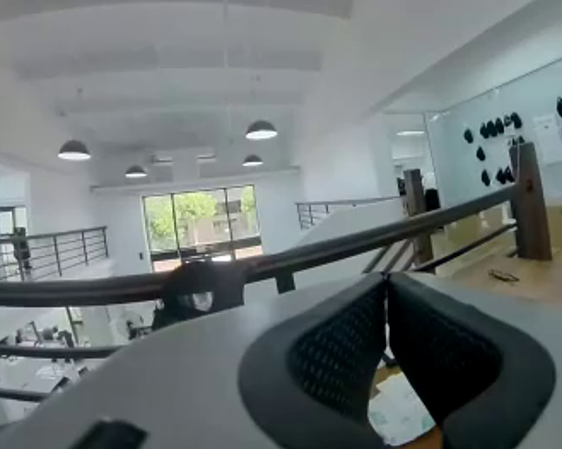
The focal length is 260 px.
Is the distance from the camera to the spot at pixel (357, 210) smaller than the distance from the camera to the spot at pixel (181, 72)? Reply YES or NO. YES.
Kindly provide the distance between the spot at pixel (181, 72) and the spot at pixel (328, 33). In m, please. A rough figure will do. ~2.7 m
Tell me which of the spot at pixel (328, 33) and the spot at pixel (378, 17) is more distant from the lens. The spot at pixel (328, 33), I'd say.
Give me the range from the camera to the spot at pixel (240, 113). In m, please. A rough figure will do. 6.1 m from the camera.
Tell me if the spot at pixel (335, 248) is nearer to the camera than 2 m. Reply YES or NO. YES.
